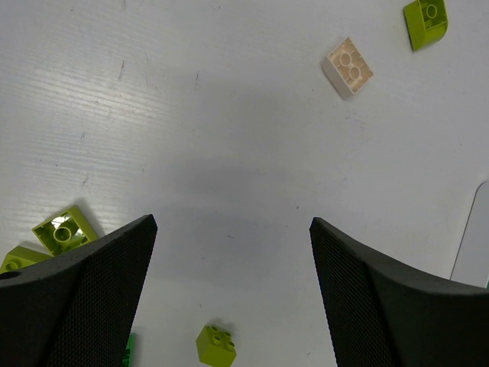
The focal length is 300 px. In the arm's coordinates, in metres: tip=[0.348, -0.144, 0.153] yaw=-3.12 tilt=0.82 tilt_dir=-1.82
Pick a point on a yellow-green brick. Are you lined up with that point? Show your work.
Yellow-green brick: at (64, 229)
Where the gripper would land if lowered vertically: (196, 189)
Offset right in the picture ≈ -0.112 m
Offset up in the picture ≈ -0.030 m
Picture right, in the arm's axes = (cos(yaw), sin(yaw)) = (cos(-3.12), sin(-3.12)) = (-1.000, -0.022)
Picture up, in the arm's axes = (-sin(yaw), cos(yaw)) = (0.022, -1.000)
Move = offset right * picture right + offset up * picture up = -0.112 * (-1.000, -0.022) + (-0.030) * (0.022, -1.000) = (0.111, 0.032) m
Goal = tip + move = (0.348, -0.144) + (0.111, 0.032) = (0.459, -0.112) m
Distance to move = sqrt(0.111^2 + 0.032^2) = 0.116 m
Lined up (within 0.02 m)? 0.116 >= 0.02, so no
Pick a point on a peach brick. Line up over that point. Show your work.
Peach brick: at (348, 67)
Where the gripper would land if lowered vertically: (196, 189)
Offset right in the picture ≈ 0.144 m
Offset up in the picture ≈ 0.118 m
Picture right, in the arm's axes = (cos(yaw), sin(yaw)) = (cos(-3.12), sin(-3.12)) = (-1.000, -0.022)
Picture up, in the arm's axes = (-sin(yaw), cos(yaw)) = (0.022, -1.000)
Move = offset right * picture right + offset up * picture up = 0.144 * (-1.000, -0.022) + 0.118 * (0.022, -1.000) = (-0.141, -0.121) m
Goal = tip + move = (0.348, -0.144) + (-0.141, -0.121) = (0.207, -0.265) m
Distance to move = sqrt((-0.141)^2 + (-0.121)^2) = 0.186 m
Lined up before the move (within 0.02 m)? 0.186 >= 0.02, so no
